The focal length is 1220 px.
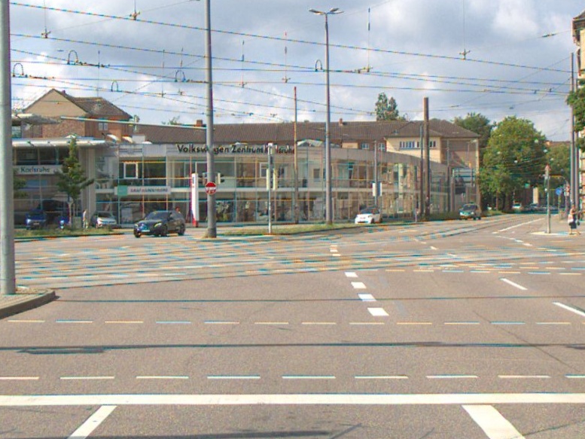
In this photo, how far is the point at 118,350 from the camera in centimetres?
1361

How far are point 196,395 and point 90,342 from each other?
4.36m

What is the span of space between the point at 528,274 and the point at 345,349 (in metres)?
15.7

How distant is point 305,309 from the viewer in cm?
1973

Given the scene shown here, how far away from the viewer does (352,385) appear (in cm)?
1098

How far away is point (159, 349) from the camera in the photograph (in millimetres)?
13678

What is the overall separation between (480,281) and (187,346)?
1361 cm

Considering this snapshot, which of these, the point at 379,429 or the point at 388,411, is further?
the point at 388,411

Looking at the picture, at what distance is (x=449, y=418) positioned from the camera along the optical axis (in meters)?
9.34

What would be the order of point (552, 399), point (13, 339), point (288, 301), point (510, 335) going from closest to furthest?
point (552, 399)
point (13, 339)
point (510, 335)
point (288, 301)

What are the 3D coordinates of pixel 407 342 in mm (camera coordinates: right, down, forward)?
(1406, 1429, 14941)

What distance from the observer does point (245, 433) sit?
8.57 meters

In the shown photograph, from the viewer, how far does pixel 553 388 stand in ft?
36.1

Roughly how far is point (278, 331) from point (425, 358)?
3.28m

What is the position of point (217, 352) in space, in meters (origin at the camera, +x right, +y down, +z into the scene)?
(-0.83, 1.41, 13.46)

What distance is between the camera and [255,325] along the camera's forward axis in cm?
1700

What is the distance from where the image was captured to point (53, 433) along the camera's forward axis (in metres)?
8.42

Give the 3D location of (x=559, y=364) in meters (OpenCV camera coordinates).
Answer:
(2.78, 1.45, 12.77)

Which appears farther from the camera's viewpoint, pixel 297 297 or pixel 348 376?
pixel 297 297

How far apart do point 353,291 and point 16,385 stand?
13645 millimetres

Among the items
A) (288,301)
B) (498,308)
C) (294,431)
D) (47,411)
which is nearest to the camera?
(294,431)

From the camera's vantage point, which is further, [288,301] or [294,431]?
[288,301]

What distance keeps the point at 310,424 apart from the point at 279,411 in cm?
67
